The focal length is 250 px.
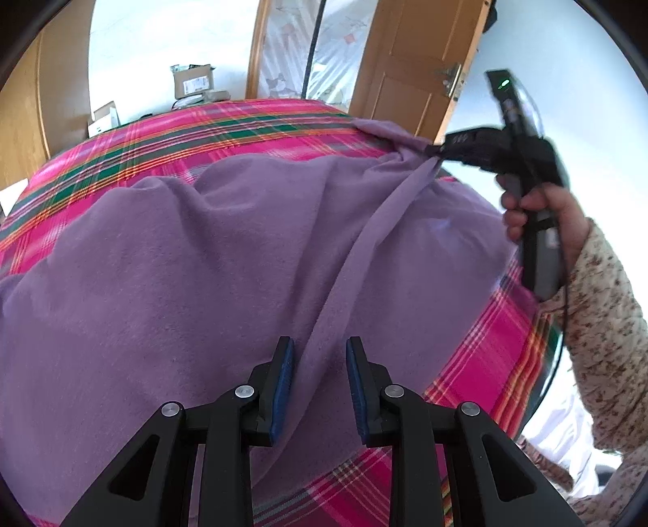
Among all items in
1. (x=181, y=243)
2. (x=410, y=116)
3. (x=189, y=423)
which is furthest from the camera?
(x=410, y=116)

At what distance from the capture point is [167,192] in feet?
0.376

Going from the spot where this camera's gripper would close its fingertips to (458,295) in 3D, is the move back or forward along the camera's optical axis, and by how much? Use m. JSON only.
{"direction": "forward", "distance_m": 0.053}

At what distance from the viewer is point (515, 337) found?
0.557 ft

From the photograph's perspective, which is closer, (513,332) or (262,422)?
(262,422)

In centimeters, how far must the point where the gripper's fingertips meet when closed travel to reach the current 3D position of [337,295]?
3.1

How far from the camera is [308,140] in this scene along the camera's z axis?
1.104ft

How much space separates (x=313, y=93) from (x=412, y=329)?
192.5cm

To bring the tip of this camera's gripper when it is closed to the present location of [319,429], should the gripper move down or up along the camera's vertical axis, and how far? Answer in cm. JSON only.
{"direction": "down", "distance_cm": 4.0}

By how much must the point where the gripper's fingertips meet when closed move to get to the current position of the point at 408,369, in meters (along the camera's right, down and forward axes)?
(0.052, 0.020, 0.007)

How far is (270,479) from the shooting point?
88 millimetres

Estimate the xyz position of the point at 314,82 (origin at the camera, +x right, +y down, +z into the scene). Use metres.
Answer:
(-0.059, -1.422, 1.402)

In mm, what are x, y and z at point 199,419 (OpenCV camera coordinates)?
(-41, 47, 66)

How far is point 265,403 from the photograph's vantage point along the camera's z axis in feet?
0.241

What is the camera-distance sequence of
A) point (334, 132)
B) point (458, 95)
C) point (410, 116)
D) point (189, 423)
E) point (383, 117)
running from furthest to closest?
point (383, 117), point (410, 116), point (458, 95), point (334, 132), point (189, 423)

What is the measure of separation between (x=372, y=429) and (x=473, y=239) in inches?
9.77

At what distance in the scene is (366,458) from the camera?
0.103 m

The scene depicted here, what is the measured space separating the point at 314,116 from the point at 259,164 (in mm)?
375

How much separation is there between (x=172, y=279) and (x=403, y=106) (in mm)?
1449

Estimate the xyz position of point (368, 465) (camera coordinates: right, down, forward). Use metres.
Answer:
(0.023, 0.096, 0.100)

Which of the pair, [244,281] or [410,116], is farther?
[410,116]

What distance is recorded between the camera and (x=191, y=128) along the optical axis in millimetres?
327

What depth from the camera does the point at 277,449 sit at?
9.6 centimetres

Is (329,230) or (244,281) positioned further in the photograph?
(329,230)

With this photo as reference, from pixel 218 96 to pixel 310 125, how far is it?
2.974ft

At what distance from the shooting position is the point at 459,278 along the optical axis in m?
0.196

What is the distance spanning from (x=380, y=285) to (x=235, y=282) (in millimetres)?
96
